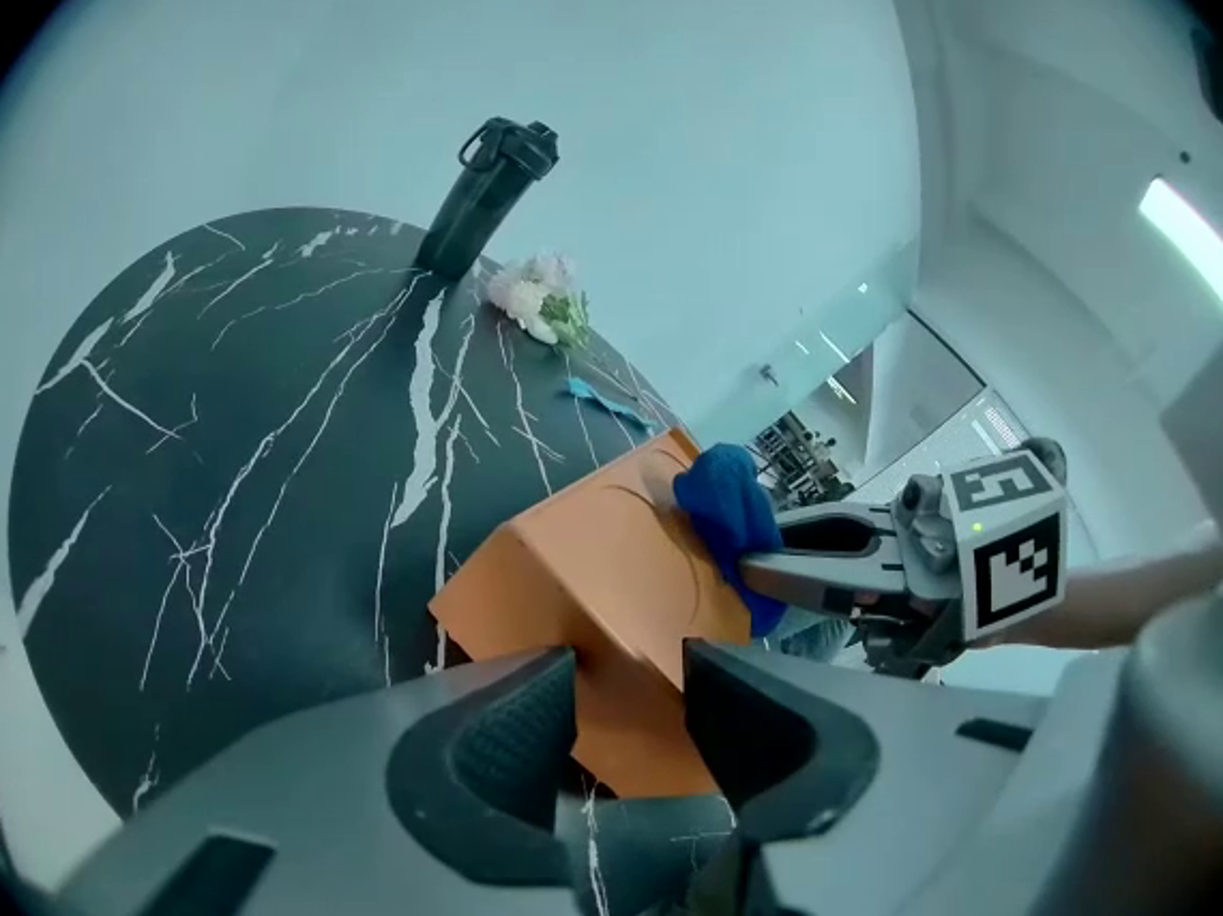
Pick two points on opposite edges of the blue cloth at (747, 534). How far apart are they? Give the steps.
Real size ≈ 4.4 cm
Edges: (712, 555), (774, 520)
Size in the image = sqrt((774 - 712)^2 + (555 - 520)^2) = 71 px
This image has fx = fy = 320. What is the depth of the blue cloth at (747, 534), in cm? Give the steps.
Distance from the camera = focal length * real size / size in the image = 320 * 4.4 / 71 = 19.8 cm
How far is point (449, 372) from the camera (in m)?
0.246
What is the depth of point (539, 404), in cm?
31.6
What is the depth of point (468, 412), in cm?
23.4
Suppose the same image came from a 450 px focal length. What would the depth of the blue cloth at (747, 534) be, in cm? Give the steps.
Distance from the camera = focal length * real size / size in the image = 450 * 4.4 / 71 = 27.9 cm
